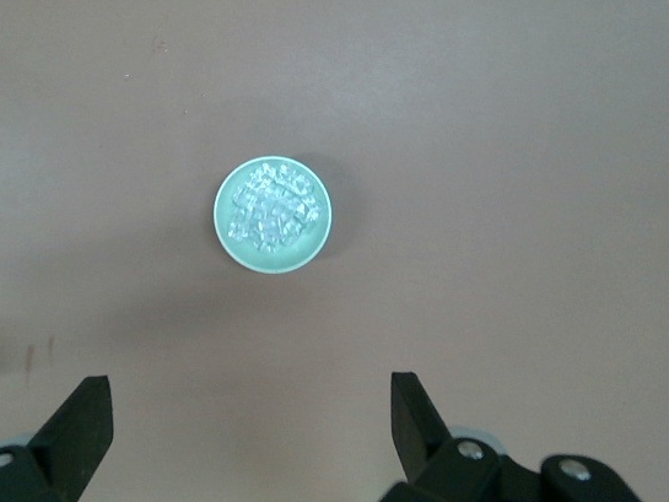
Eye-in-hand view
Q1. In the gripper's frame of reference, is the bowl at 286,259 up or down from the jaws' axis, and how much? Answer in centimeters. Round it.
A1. down 5 centimeters

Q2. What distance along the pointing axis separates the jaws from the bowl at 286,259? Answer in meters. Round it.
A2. ~0.40 meters

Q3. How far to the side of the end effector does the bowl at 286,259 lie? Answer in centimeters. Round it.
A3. right 2 centimeters

